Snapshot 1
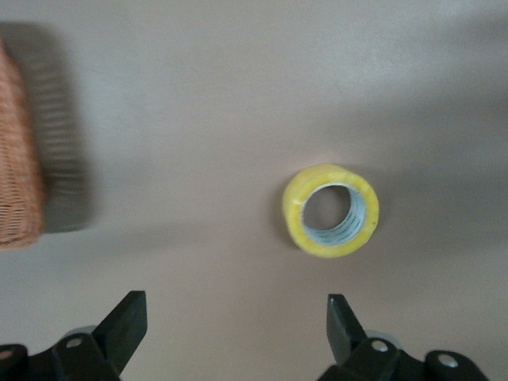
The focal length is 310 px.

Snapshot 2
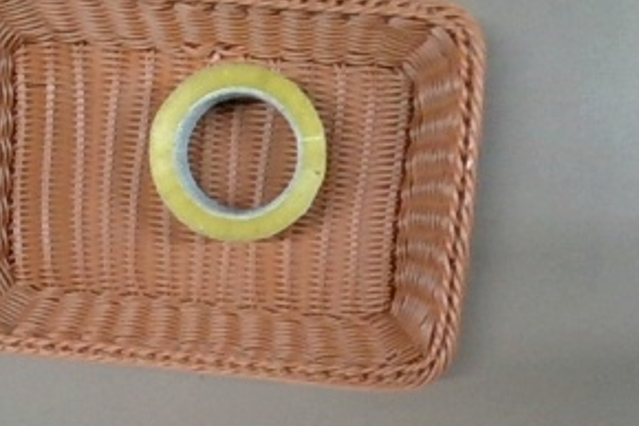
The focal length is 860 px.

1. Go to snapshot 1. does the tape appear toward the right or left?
Right
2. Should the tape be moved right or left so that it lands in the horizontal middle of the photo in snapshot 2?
Right
